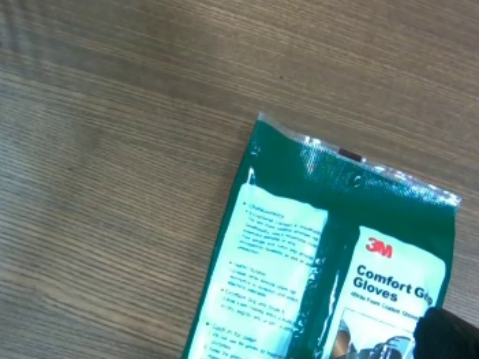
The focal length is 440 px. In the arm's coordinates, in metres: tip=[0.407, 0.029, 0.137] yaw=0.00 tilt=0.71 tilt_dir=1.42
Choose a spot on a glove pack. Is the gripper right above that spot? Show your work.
Glove pack: at (335, 288)
Spot straight below the gripper: (148, 307)
Gap right in the picture ~ 0.099 m
Gap up in the picture ~ 0.011 m
Picture right, in the arm's axes = (cos(yaw), sin(yaw)) = (cos(0.00), sin(0.00)) = (1.000, 0.000)
Picture up, in the arm's axes = (-sin(yaw), cos(yaw)) = (0.000, 1.000)
Move = gap right * picture right + gap up * picture up = 0.099 * (1.000, 0.000) + 0.011 * (0.000, 1.000) = (0.099, 0.011) m
Target = tip + move = (0.407, 0.029) + (0.099, 0.011) = (0.506, 0.040) m
Distance to move = sqrt(0.099**2 + 0.011**2) = 0.100 m
Lined up (within 0.02 m)? 0.100 >= 0.02, so no
